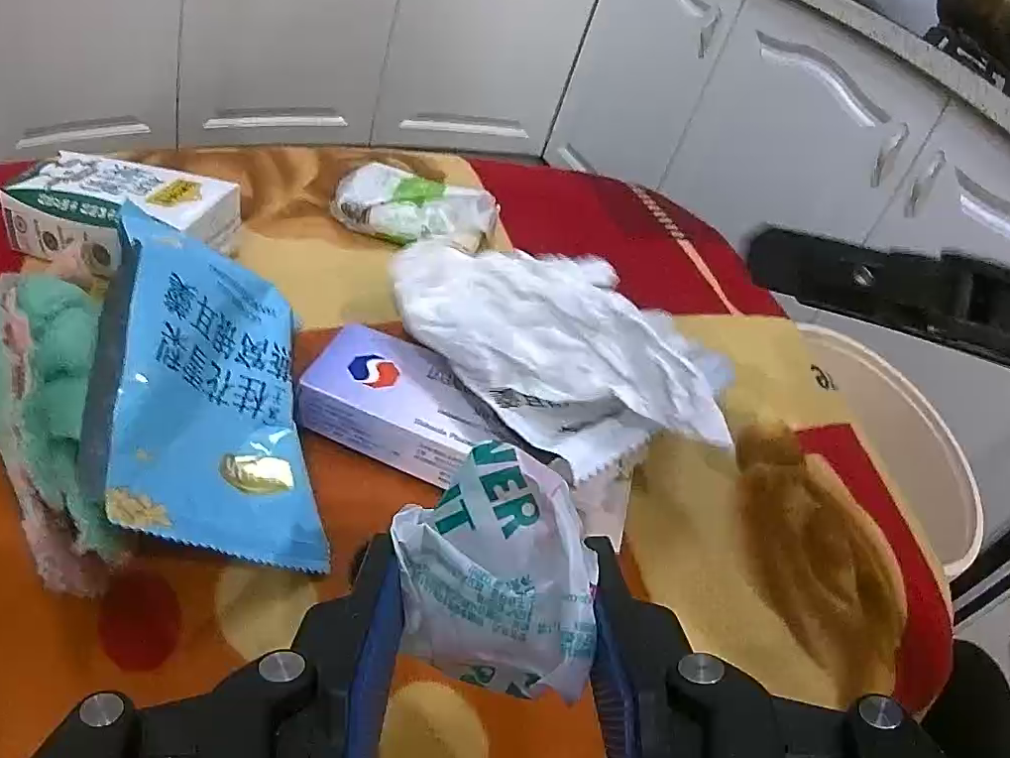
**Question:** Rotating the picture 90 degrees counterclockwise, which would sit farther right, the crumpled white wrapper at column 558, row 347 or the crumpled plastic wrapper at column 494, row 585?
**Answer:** the crumpled plastic wrapper

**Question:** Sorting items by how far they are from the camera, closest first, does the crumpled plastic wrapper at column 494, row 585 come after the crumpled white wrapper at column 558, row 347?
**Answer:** no

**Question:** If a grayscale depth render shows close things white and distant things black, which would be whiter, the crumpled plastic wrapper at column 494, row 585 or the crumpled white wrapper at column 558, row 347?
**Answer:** the crumpled plastic wrapper

